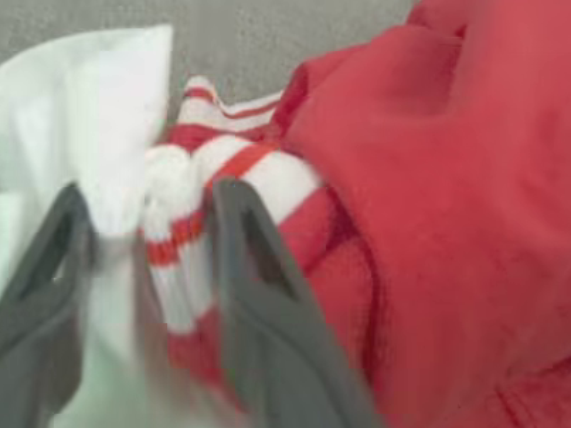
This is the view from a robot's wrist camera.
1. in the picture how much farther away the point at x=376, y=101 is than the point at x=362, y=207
3.4 centimetres
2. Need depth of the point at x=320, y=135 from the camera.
12.8 centimetres
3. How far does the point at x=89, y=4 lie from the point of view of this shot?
22.0 centimetres
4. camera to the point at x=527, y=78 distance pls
15.1 centimetres
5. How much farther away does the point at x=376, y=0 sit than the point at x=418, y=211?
20.6 centimetres
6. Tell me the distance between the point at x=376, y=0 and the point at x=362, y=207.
23.3 centimetres
